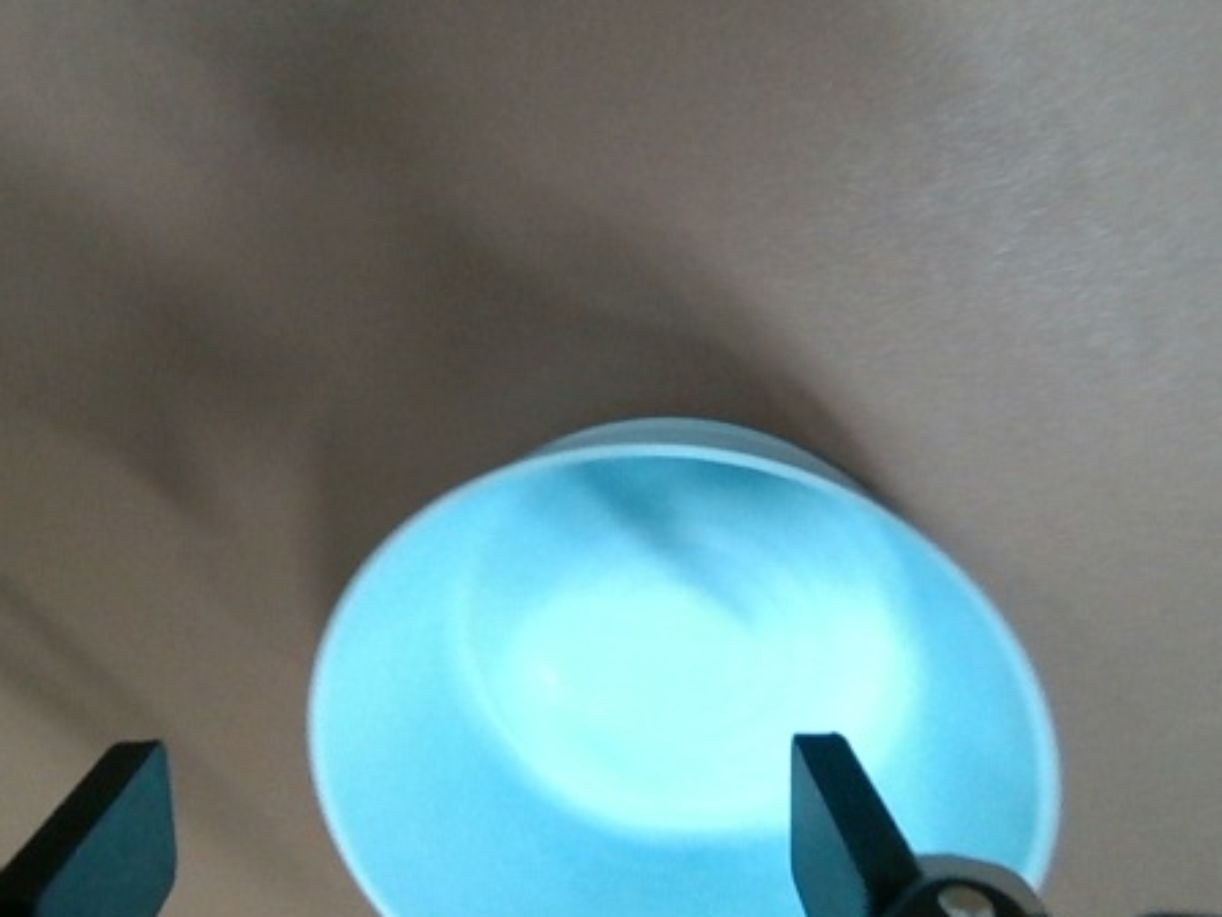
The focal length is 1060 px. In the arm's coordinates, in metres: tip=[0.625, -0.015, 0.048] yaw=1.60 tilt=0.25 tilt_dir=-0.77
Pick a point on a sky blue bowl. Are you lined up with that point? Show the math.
Sky blue bowl: at (579, 659)
Where the gripper would land: (535, 626)
Offset right in the image ≈ 0.009 m
Offset up in the image ≈ -0.007 m
Image right, in the arm's axes = (cos(yaw), sin(yaw)) = (cos(1.60), sin(1.60)) = (-0.029, 1.000)
Image up, in the arm's axes = (-sin(yaw), cos(yaw)) = (-1.000, -0.029)
Move = offset right * image right + offset up * image up = 0.009 * (-0.029, 1.000) + (-0.007) * (-1.000, -0.029) = (0.007, 0.009) m
Target = tip + move = (0.625, -0.015) + (0.007, 0.009) = (0.632, -0.006) m
Length of the move = sqrt(0.007^2 + 0.009^2) = 0.011 m
Lined up (within 0.02 m)? 0.011 < 0.02, so yes
